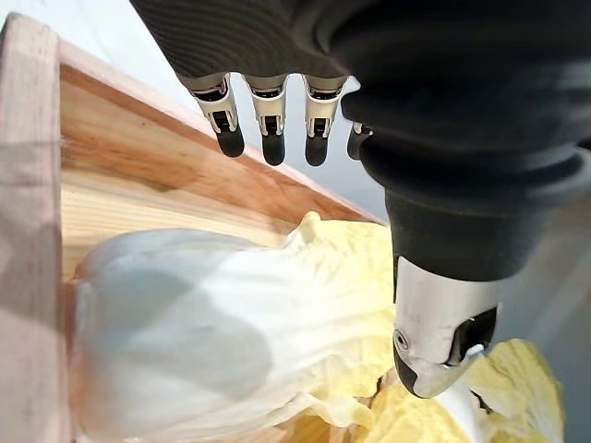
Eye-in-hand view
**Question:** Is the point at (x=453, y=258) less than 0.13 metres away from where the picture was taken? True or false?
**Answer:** true

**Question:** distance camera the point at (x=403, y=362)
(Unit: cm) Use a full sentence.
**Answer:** Relative to the camera, the point at (x=403, y=362) sits at a depth of 9.9 centimetres.

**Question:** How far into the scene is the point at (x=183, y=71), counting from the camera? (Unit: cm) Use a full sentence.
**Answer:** Seen from the camera, the point at (x=183, y=71) lies at a depth of 10.0 centimetres.

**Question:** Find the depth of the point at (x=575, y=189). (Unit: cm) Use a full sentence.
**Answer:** From the viewpoint of this photo, the point at (x=575, y=189) is 5.4 centimetres away.

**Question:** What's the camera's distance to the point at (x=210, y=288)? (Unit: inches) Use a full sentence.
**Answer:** From where the picture was taken, the point at (x=210, y=288) is about 4.0 inches away.

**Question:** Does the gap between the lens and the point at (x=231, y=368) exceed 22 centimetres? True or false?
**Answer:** false

